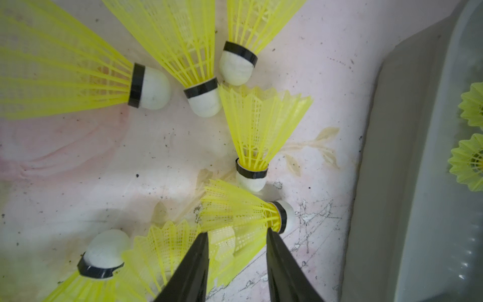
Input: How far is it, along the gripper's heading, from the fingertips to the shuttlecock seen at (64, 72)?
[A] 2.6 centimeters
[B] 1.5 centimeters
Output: [A] 2.6 centimeters
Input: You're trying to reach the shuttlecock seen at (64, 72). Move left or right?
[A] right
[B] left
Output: [B] left
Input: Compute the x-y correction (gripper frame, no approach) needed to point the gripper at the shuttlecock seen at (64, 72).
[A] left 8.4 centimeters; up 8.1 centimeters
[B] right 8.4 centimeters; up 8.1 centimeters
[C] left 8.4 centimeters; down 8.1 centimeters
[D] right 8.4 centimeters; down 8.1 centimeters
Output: [A] left 8.4 centimeters; up 8.1 centimeters
